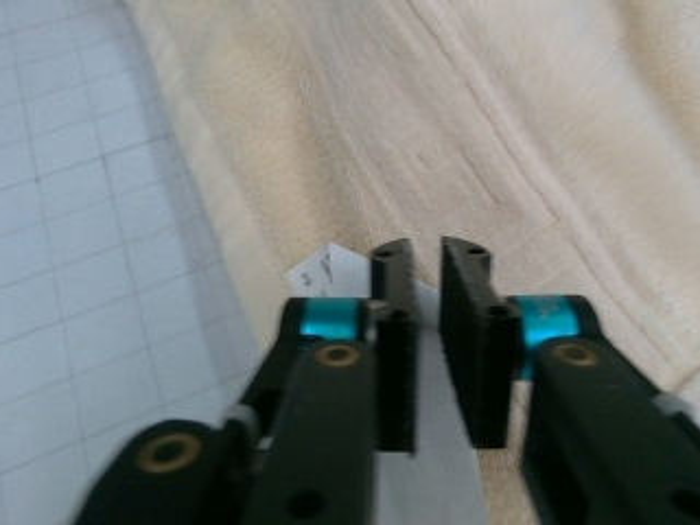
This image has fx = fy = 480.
- depth at the surface at <324, 184> (centimetres): 17.2
- direct distance the surface at <460, 143>–the surface at <506, 488> (centimetres): 12.0
- sensor-to-surface at <666, 101> distance (centimetres): 18.4
- depth at the surface at <506, 488> (centimetres): 11.7
